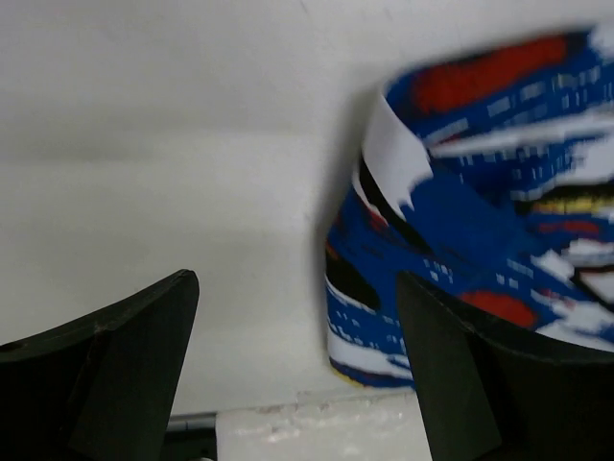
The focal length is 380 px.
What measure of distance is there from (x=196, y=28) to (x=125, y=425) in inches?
6.49

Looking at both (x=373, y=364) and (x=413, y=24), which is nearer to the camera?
(x=413, y=24)

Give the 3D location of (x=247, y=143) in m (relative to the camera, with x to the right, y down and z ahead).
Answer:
(-0.033, -0.049, 0.200)

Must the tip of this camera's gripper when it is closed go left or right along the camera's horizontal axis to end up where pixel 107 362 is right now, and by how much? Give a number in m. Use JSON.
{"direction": "left", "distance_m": 0.039}

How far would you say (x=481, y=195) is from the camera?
22.9cm

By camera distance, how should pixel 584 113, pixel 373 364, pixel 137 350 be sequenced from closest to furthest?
pixel 137 350 < pixel 584 113 < pixel 373 364

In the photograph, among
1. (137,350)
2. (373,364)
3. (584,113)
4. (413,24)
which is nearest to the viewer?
(137,350)

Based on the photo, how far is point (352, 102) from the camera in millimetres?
201

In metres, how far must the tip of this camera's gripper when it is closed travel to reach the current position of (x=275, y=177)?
0.08

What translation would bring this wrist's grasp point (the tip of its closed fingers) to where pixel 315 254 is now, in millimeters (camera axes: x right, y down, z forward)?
(9, -5, 91)

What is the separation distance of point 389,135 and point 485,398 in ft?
0.48

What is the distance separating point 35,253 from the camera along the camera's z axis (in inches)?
8.07

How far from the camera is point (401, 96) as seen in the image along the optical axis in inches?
7.93

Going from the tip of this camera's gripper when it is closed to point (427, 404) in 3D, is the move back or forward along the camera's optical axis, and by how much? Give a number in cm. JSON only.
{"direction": "back", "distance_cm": 4.0}

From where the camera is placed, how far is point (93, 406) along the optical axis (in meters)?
0.08

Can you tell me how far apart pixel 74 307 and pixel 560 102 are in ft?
1.03

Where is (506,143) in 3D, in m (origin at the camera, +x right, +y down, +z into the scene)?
(0.118, -0.055, 0.224)

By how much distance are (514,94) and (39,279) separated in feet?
0.95

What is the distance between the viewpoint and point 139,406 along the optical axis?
0.322 ft

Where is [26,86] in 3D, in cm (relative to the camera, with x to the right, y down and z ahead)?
(-13.0, -6.8, 17.0)

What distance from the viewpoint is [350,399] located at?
1.014 ft

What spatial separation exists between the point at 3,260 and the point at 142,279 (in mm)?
72

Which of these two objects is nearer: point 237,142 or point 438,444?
point 438,444

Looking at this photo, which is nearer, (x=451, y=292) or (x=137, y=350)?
(x=137, y=350)

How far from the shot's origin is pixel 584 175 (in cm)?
24.7

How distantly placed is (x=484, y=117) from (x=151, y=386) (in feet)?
0.70

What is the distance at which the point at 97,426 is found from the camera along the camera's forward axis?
79 millimetres
